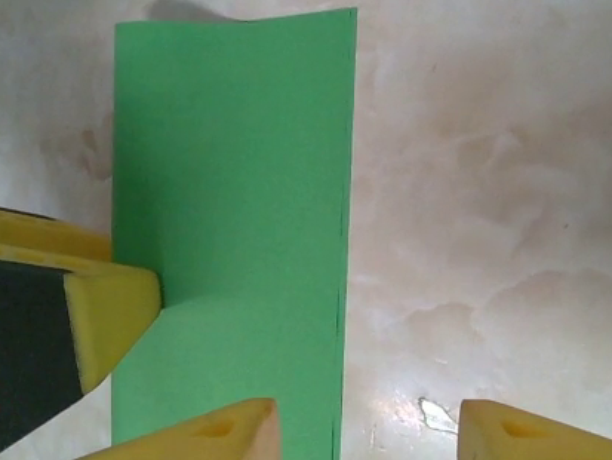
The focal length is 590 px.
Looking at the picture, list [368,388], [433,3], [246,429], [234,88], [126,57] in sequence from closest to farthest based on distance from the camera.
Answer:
[246,429] < [433,3] < [368,388] < [234,88] < [126,57]

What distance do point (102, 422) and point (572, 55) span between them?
230 millimetres

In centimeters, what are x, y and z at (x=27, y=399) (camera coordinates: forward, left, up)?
(16.4, 7.4, -4.5)

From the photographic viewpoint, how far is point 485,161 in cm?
13.3

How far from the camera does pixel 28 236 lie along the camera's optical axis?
220mm

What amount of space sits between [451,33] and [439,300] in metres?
0.065

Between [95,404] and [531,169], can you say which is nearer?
[531,169]

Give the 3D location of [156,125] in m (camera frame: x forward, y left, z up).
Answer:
(0.202, 0.050, 0.036)

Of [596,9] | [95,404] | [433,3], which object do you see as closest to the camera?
[596,9]

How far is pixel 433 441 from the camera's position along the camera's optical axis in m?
0.149

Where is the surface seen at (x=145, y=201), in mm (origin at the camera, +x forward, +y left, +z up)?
(208, 55, 10)

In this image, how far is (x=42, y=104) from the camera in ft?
0.877

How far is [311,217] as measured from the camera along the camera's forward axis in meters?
0.169

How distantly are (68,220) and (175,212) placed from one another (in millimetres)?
83

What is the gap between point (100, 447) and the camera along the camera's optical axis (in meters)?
0.259

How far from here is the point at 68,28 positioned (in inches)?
9.78

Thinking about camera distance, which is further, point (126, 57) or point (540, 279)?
point (126, 57)

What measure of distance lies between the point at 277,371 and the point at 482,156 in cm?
9.2

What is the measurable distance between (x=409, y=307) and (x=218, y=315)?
70mm

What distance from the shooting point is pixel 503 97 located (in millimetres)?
128

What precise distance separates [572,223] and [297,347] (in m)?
0.089

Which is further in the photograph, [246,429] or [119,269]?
[119,269]

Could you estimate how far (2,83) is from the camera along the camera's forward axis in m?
0.292
